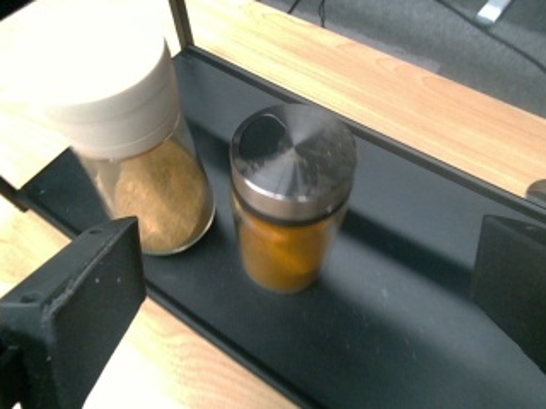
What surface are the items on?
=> They are on a flat black shelf or tray over a light wooden surface.
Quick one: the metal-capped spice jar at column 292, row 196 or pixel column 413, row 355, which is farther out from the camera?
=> pixel column 413, row 355
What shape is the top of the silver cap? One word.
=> Round
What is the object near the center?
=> It is a jar of orange-brown powder with a silver metal cap.
